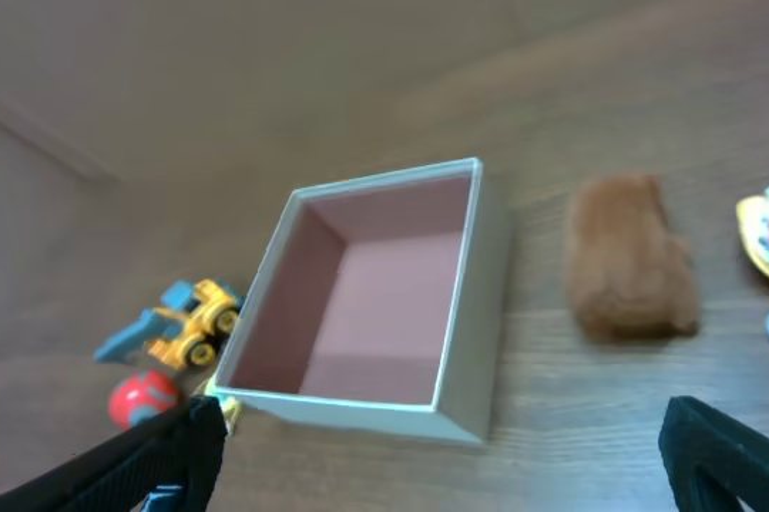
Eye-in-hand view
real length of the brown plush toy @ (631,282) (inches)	4.5
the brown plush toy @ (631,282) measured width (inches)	2.9
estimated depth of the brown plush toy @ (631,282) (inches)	11.2
